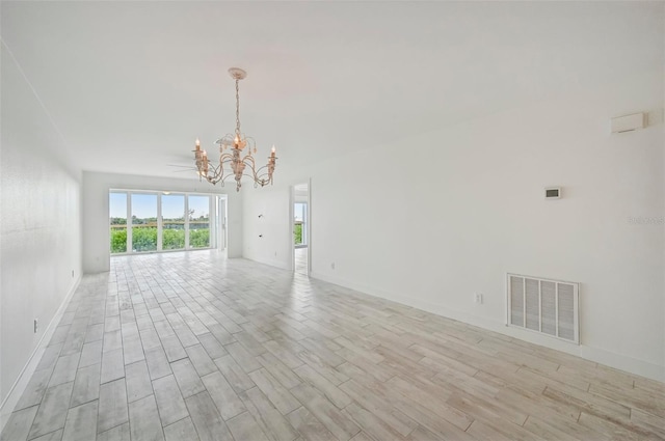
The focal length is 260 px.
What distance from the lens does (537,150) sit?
2764 millimetres

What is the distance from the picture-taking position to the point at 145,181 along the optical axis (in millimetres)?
7730

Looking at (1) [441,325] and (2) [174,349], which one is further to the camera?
(1) [441,325]

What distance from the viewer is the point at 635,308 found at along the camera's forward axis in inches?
89.2

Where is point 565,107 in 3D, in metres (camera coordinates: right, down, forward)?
(2.32, -1.13, 2.59)

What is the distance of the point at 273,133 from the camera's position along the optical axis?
3.77 metres

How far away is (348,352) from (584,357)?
2.25 meters

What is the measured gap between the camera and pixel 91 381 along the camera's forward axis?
2.13 m

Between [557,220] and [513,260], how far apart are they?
1.95ft

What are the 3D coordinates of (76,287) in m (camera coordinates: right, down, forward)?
(-4.90, 1.29, 4.98)

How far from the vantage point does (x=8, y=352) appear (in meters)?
1.87

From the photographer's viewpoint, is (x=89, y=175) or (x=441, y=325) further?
(x=89, y=175)

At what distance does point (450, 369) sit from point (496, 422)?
59 cm

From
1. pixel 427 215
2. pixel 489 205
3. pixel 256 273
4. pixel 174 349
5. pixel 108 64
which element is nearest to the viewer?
pixel 108 64

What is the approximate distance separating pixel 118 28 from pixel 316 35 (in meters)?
1.29

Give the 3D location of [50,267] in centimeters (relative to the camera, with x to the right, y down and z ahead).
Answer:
(-338, 56, 312)

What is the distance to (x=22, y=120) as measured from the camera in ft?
7.34

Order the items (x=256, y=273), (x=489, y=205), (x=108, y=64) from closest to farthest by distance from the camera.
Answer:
(x=108, y=64)
(x=489, y=205)
(x=256, y=273)

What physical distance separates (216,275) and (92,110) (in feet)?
13.1

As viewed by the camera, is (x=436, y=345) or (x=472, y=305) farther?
(x=472, y=305)

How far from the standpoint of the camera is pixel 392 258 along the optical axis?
166 inches

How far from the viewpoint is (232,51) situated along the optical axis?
193 cm

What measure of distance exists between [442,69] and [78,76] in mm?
3128
